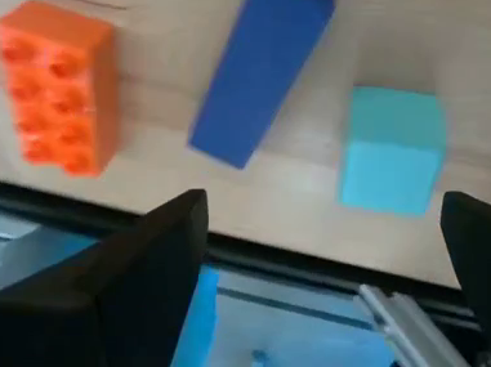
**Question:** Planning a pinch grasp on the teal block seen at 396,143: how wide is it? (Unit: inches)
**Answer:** 1.1 in.

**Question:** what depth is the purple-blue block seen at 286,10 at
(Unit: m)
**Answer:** 0.117 m.

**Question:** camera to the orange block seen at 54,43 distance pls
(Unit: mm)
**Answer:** 129 mm.

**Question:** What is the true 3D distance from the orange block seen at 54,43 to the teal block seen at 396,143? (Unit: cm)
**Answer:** 10.9 cm.

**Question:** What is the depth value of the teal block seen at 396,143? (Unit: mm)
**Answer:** 121 mm.

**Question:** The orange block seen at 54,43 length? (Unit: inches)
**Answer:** 2.5 in.

